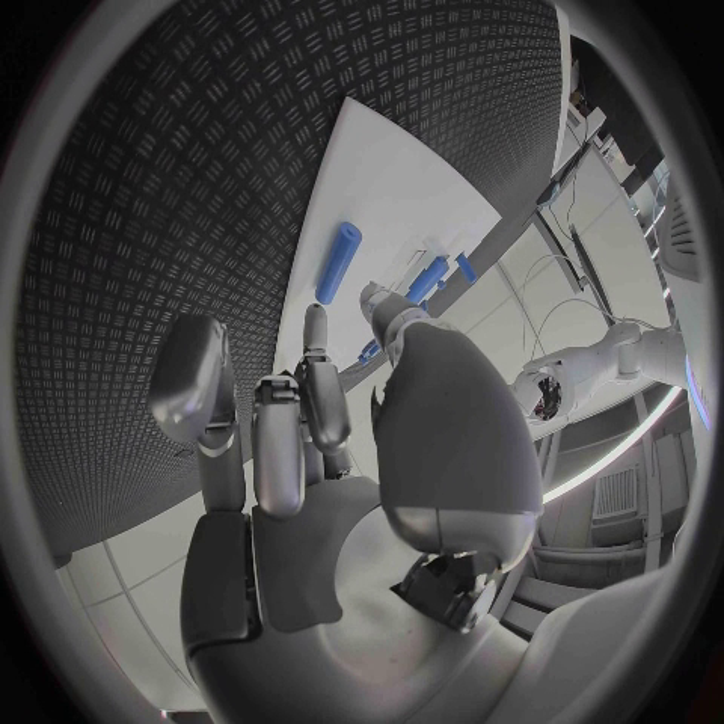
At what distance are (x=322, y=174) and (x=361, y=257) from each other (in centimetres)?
7.4

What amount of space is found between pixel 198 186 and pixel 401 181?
111 millimetres

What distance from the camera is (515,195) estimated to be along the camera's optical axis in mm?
249

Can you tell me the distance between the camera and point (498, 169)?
15.2 cm

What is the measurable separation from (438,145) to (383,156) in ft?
0.16

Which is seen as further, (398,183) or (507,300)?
(507,300)

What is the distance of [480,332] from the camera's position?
1.65m

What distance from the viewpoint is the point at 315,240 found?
106 millimetres

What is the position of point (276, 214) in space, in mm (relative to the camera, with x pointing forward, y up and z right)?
(83, 56, -38)

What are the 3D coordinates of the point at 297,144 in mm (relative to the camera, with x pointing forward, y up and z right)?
(61, 70, -24)

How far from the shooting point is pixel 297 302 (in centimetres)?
14.1

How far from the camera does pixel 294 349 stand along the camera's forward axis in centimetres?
19.6

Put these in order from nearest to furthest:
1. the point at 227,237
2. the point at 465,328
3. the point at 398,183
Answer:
the point at 227,237, the point at 398,183, the point at 465,328

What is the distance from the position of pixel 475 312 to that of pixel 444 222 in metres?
1.77

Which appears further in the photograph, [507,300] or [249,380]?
[507,300]

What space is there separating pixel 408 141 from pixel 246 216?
0.09m

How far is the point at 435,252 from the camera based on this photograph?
0.641 ft

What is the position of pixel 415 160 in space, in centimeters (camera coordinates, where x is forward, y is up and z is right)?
(9.8, 9.9, 3.6)

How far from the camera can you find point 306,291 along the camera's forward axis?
13.8 centimetres

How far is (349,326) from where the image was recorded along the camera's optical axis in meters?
0.25

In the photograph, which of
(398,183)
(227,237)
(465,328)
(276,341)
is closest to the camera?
(227,237)

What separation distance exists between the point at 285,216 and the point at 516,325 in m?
1.89
